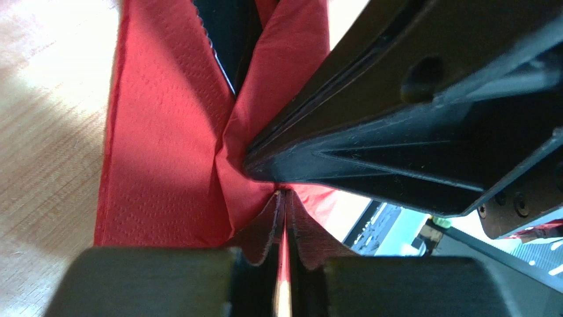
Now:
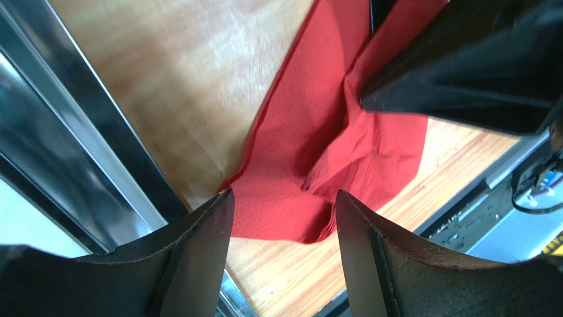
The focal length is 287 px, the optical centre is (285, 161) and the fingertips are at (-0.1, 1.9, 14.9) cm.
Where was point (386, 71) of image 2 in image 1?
[270, 135]
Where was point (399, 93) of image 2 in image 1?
[290, 161]
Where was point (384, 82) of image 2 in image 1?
[268, 149]
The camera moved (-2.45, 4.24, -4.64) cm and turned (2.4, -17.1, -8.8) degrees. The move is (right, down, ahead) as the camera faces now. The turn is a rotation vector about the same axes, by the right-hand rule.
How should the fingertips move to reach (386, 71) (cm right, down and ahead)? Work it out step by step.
In image 1: (270, 135)
Lens distortion: small
Corrected for the turn = (270, 135) rotated by (-2.4, 17.1, 8.8) degrees = (360, 151)
Disparity in y = 151 − 71 = 80 px
Pixels from centre = 151 − 161 = -10 px
Depth = (focal length × move down − pixels from centre × move ahead) ÷ disparity = (287 × 4.24 − (-10) × (-4.64)) ÷ 80 = (1216.88 − 46.4) ÷ 80 = 1170.48 ÷ 80 = 14.6 cm
Right of the camera = (x − centre x) × depth ÷ focal length = (386 − 285) × 14.6 ÷ 287 = 5.1 cm
Down from the camera = (y − centre y) × depth ÷ focal length = (71 − 161) × 14.6 ÷ 287 = -4.6 cm
From the fingertips = (right, down, depth) − fingertips = (5.1, -4.6, 14.6) − (-0.1, 1.9, 14.9) = (5.2, -6.5, -0.3) cm
Would the fingertips close on that exact spot? no
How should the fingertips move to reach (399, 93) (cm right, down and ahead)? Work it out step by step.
In image 1: (290, 161)
Lens distortion: small
Corrected for the turn = (290, 161) rotated by (-2.4, 17.1, 8.8) degrees = (377, 181)
Disparity in y = 181 − 93 = 88 px
Pixels from centre = 181 − 161 = 20 px
Depth = (focal length × move down − pixels from centre × move ahead) ÷ disparity = (287 × 4.24 − 20 × (-4.64)) ÷ 88 = (1216.88 − (-92.8)) ÷ 88 = 1309.68 ÷ 88 = 14.9 cm
Right of the camera = (x − centre x) × depth ÷ focal length = (399 − 285) × 14.9 ÷ 287 = 5.9 cm
Down from the camera = (y − centre y) × depth ÷ focal length = (93 − 161) × 14.9 ÷ 287 = -3.5 cm
From the fingertips = (right, down, depth) − fingertips = (5.9, -3.5, 14.9) − (-0.1, 1.9, 14.9) = (6.0, -5.4, 0.0) cm
Would the fingertips close on that exact spot? no
